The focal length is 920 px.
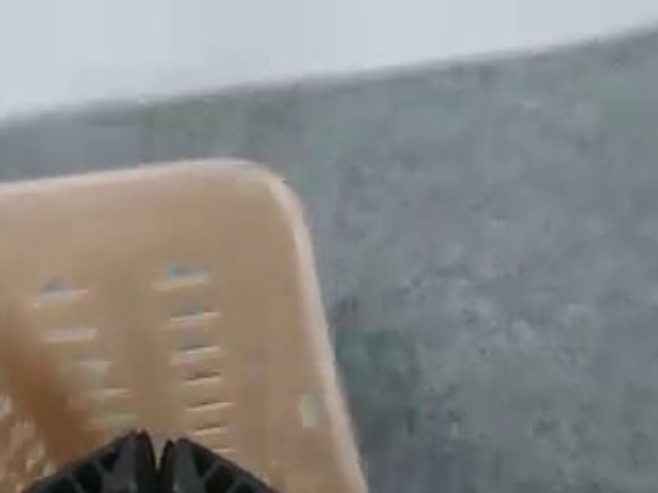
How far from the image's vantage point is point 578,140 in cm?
43.9

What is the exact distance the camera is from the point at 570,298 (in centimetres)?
37.8

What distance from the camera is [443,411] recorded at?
1.110ft

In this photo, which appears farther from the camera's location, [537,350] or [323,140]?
[323,140]

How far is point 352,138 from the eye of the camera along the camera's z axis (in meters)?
0.43

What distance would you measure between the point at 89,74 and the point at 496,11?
0.648ft

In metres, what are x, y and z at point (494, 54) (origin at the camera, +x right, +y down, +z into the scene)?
(0.081, -0.094, 0.477)

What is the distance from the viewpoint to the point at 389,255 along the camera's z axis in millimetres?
385

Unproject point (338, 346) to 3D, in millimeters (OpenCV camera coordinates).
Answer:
(4, 38, 354)

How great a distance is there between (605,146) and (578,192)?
33 millimetres

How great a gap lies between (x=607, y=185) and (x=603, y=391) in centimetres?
10.8

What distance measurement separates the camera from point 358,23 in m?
0.45

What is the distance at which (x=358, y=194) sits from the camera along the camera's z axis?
40.6 centimetres

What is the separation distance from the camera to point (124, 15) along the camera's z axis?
1.335ft

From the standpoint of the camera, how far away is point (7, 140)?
1.357 feet

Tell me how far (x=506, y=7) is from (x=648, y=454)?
0.756ft

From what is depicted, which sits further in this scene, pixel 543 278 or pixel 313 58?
pixel 313 58

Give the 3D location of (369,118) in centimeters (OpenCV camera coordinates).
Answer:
(1.8, -5.9, 43.9)

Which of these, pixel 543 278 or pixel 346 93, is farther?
pixel 346 93

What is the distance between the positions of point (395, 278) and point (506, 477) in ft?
0.30

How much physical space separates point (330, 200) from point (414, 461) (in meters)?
0.13
